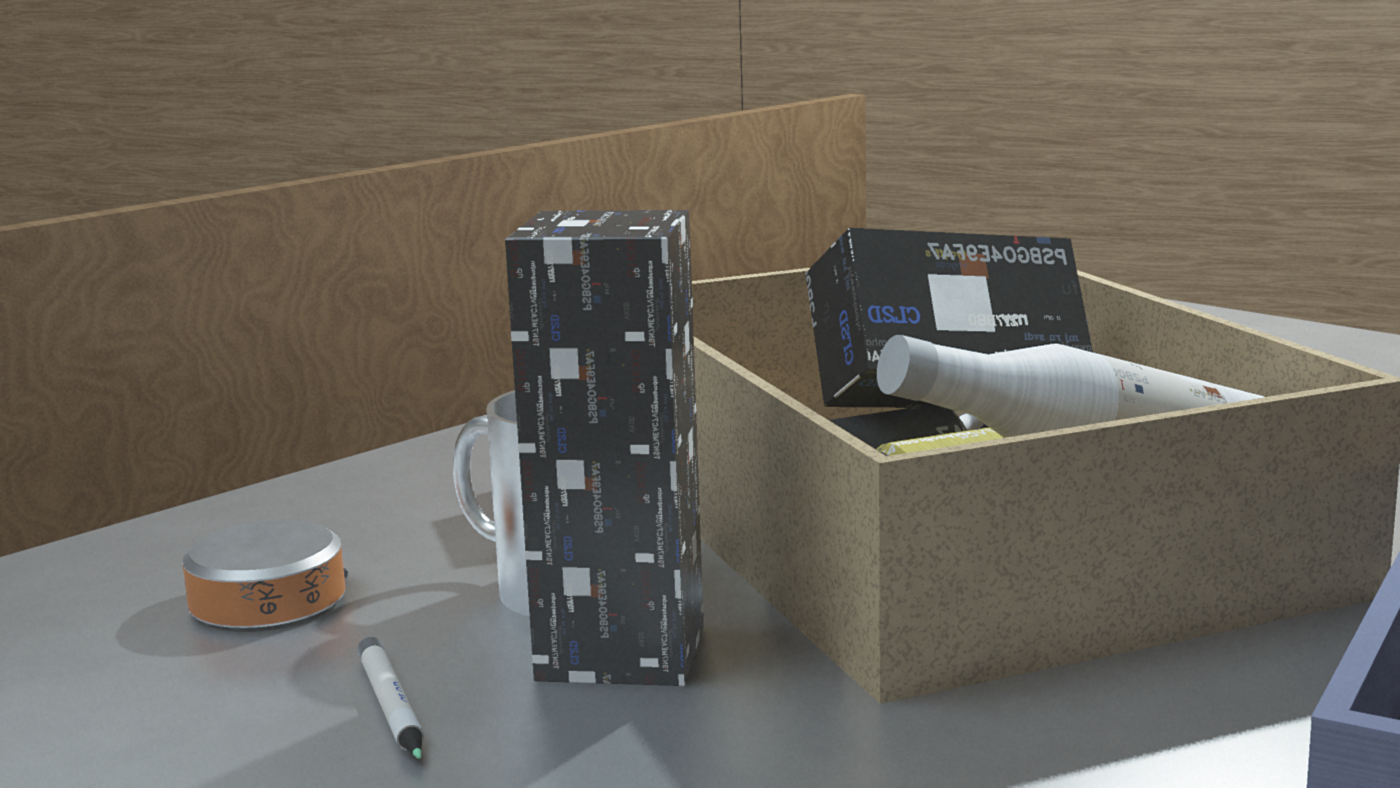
To grasp the can @ [264, 575], what opening width is needed (inches)? 3in
Give me the depth of the box @ [936, 301]. Answer in inches. 40in
How far does the marker lie from the point of view of this shot (inches)? 32in
